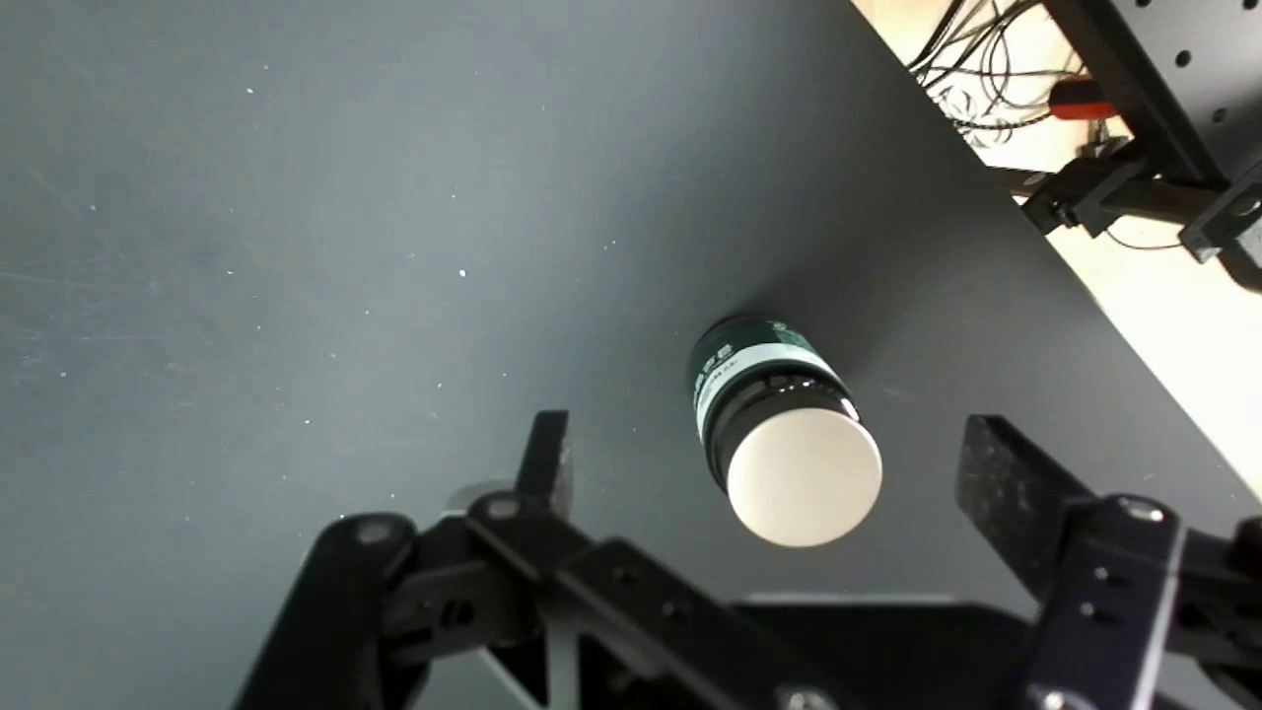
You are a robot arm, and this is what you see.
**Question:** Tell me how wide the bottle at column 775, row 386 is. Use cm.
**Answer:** around 6.2 cm

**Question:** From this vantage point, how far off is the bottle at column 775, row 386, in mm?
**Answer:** around 275 mm

